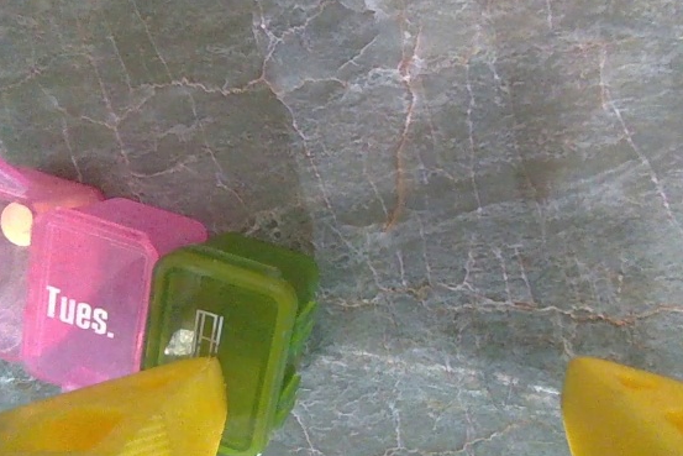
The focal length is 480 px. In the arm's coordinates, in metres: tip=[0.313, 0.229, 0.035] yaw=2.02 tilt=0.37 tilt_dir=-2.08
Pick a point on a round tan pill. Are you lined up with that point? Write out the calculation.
Round tan pill: at (15, 223)
Going straight down, the gripper lands at: (411, 339)
Offset right in the image ≈ -0.085 m
Offset up in the image ≈ 0.029 m
Image right, in the arm's axes = (cos(yaw), sin(yaw)) = (cos(2.02), sin(2.02)) = (-0.434, 0.901)
Image up, in the arm's axes = (-sin(yaw), cos(yaw)) = (-0.901, -0.434)
Move = offset right · image right + offset up · image up = -0.085 · (-0.434, 0.901) + 0.029 · (-0.901, -0.434) = (0.011, -0.089) m
New position = tip + move = (0.313, 0.229) + (0.011, -0.089) = (0.324, 0.140) m
Length of the move = √(0.011² + (-0.089)²) = 0.090 m
Lined up (within 0.02 m)? 0.090 ≥ 0.02, so no
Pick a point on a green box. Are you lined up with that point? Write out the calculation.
Green box: at (221, 333)
Going straight down, the gripper lands at: (411, 339)
Offset right in the image ≈ -0.032 m
Offset up in the image ≈ 0.010 m
Image right, in the arm's axes = (cos(yaw), sin(yaw)) = (cos(2.02), sin(2.02)) = (-0.434, 0.901)
Image up, in the arm's axes = (-sin(yaw), cos(yaw)) = (-0.901, -0.434)
Move = offset right · image right + offset up · image up = -0.032 · (-0.434, 0.901) + 0.010 · (-0.901, -0.434) = (0.005, -0.033) m
New position = tip + move = (0.313, 0.229) + (0.005, -0.033) = (0.318, 0.196) m
Length of the move = √(0.005² + (-0.033)²) = 0.033 m
Lined up (within 0.02 m)? 0.033 ≥ 0.02, so no
